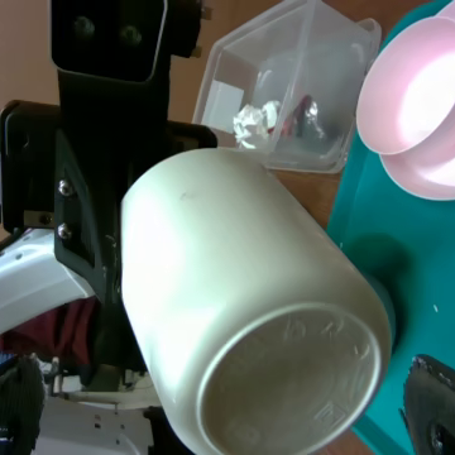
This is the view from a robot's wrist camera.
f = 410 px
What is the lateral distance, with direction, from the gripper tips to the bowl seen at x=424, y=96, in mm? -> From here, 185 mm right.
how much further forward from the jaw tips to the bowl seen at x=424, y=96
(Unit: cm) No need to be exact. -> Around 33 cm forward.
